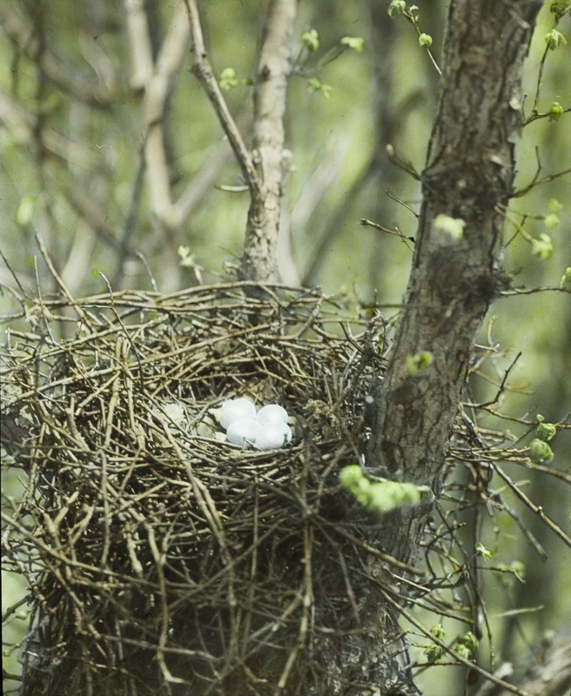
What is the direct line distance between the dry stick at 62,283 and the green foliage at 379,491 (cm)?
around 47.6 cm
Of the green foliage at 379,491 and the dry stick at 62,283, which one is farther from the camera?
the dry stick
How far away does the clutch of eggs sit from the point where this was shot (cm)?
around 118.8 cm
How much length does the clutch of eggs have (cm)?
around 8.4 cm
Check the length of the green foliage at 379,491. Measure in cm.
around 8.2 cm
